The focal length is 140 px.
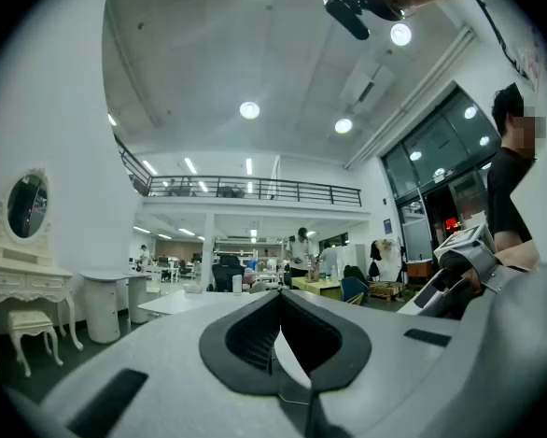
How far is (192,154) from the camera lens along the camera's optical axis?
578.1cm

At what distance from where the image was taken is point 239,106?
154.81 inches

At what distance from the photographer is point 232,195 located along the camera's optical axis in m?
4.591

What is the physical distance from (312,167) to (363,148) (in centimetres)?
207.8

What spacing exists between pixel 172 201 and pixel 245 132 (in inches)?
143.64

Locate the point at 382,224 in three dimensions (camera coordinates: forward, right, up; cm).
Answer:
(411.6, 371.0, -18.5)

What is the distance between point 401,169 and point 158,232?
412.78 inches

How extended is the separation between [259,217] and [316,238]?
14.263 ft

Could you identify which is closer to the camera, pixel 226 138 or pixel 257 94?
pixel 257 94

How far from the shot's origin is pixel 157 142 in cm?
448.9

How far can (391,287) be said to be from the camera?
8.335 ft

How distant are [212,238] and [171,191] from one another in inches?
92.84

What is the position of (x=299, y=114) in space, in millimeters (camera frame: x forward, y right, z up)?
(4322, 901, 3730)

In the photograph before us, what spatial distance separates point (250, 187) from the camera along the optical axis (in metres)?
4.808

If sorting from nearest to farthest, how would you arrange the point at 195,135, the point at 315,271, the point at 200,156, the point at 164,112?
1. the point at 315,271
2. the point at 164,112
3. the point at 195,135
4. the point at 200,156

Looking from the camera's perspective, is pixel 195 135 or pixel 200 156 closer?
pixel 195 135

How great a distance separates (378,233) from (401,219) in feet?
3.039

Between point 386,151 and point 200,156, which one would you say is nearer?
point 386,151

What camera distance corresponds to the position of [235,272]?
6.435 ft

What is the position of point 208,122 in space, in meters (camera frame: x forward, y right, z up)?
(4.329, -2.371, 3.517)

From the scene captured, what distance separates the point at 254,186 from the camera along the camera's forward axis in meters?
4.822

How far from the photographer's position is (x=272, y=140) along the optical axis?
5282 mm

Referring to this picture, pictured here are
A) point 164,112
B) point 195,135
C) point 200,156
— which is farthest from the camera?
point 200,156
